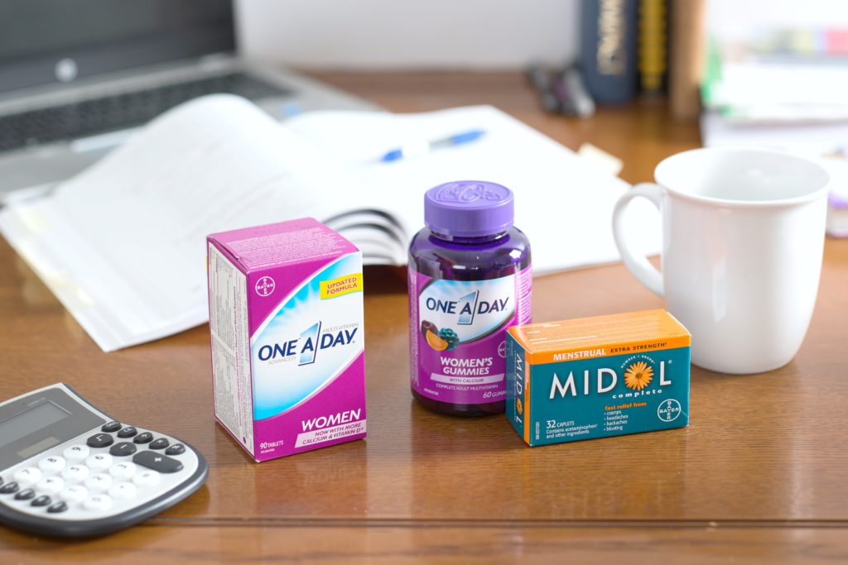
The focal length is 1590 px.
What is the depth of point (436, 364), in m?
0.830
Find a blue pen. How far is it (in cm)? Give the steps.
Pixel: (431, 146)
Edge pixels: (380, 158), (484, 132)
Apparent size = sqrt((484 - 380)^2 + (158 - 132)^2) = 107 px
Real size ≈ 7.9 cm
Depth = focal length * real size / apparent size = 1590 * 7.9 / 107 = 117.4 cm
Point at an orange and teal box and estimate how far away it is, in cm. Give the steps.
Pixel: (598, 376)
Edge pixels: (506, 388), (687, 364)
Apparent size = sqrt((687 - 506)^2 + (388 - 364)^2) = 183 px
Real size ≈ 9.4 cm
Depth = focal length * real size / apparent size = 1590 * 9.4 / 183 = 81.7 cm
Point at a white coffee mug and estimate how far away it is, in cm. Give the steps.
Pixel: (736, 252)
Edge pixels: (720, 149), (753, 371)
Apparent size = sqrt((753 - 720)^2 + (371 - 149)^2) = 224 px
Real size ≈ 12.2 cm
Depth = focal length * real size / apparent size = 1590 * 12.2 / 224 = 86.6 cm
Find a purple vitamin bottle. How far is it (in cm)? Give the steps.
Pixel: (465, 297)
Edge pixels: (455, 414), (474, 180)
Apparent size = sqrt((474 - 455)^2 + (414 - 180)^2) = 235 px
Real size ≈ 12.1 cm
Depth = focal length * real size / apparent size = 1590 * 12.1 / 235 = 81.9 cm
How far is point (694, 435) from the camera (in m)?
0.826
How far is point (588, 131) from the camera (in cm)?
131.7
